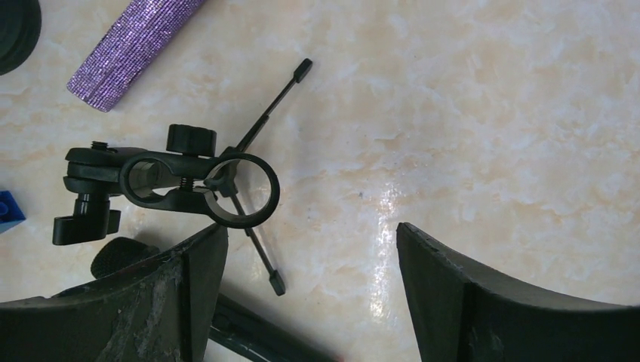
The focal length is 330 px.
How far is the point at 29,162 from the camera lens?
304mm

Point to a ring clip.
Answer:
(200, 185)

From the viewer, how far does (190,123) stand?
304mm

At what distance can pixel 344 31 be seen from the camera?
0.30 metres

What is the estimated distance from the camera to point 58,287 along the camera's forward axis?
30.9 cm

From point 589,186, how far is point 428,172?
6.20 inches

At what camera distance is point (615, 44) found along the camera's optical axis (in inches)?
12.05

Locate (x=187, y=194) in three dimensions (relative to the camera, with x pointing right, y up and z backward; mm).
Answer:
(-48, -4, -119)

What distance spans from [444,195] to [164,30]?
0.29 m

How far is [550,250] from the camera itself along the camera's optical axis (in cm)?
31.3

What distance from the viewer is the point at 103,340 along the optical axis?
0.06 meters

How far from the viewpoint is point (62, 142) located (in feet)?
1.00

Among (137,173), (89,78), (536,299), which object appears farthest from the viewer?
(89,78)

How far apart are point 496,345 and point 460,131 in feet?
0.89

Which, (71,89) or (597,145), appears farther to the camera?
(597,145)

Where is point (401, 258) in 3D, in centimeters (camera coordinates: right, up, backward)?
(3.5, -3.2, -14.0)

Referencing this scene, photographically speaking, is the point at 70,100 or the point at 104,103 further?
the point at 70,100

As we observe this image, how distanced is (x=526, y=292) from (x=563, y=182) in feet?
1.00
